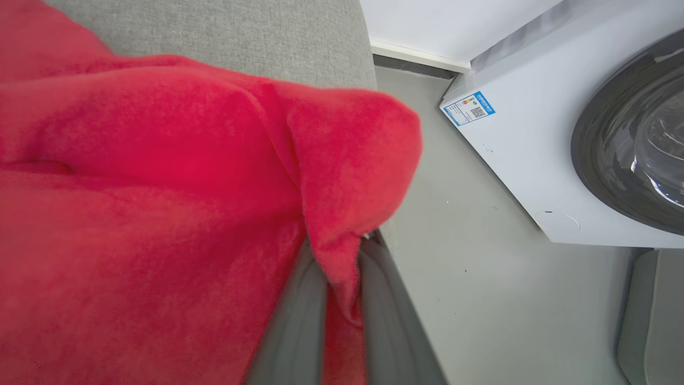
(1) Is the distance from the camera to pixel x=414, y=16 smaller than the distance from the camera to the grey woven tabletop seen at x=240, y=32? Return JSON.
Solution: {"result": false}
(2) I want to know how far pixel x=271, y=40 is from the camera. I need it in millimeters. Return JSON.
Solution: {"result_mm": 170}
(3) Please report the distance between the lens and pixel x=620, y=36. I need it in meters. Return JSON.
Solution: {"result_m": 0.362}
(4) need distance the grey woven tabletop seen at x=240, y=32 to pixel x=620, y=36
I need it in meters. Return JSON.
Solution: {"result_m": 0.541}
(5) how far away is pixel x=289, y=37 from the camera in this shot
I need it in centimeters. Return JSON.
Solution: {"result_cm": 17.8}
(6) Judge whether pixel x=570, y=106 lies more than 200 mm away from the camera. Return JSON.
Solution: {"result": true}
